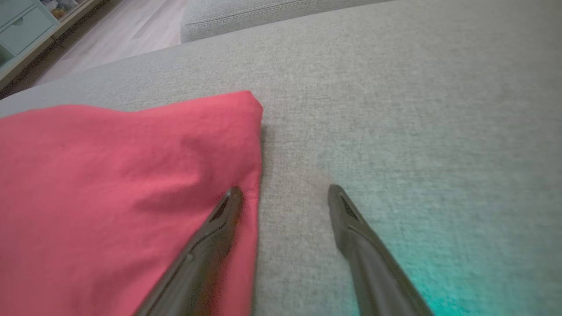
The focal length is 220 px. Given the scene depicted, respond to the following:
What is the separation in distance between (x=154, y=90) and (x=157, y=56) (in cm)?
7.4

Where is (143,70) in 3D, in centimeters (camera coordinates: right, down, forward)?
(-15.0, -11.4, 23.2)

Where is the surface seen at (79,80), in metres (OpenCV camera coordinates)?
(-0.272, -0.129, 0.280)

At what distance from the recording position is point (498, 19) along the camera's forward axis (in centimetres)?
12.9

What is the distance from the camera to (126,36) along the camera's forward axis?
1.50m

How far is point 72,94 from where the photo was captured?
10.28 inches

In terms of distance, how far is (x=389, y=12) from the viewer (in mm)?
165

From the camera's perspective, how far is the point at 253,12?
0.35 meters

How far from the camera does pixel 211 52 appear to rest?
210 mm

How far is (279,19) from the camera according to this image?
13.55 inches

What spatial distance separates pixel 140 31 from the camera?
1468mm

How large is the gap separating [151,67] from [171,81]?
56 millimetres

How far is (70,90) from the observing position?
0.27 meters

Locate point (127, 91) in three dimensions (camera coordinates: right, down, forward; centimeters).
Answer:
(-15.7, -8.5, 21.6)
